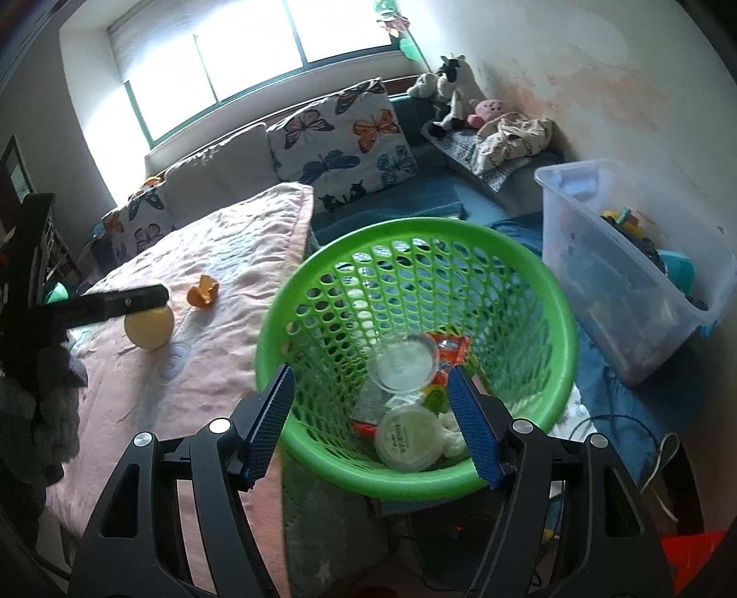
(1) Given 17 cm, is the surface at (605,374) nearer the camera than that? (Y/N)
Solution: N
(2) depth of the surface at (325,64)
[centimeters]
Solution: approximately 147.1 cm
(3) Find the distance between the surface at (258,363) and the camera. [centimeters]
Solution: approximately 21.9 cm
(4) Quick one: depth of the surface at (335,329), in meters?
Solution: approximately 0.340 m
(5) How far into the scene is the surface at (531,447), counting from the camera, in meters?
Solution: approximately 0.061 m
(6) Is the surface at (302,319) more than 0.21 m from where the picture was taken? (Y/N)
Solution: Y
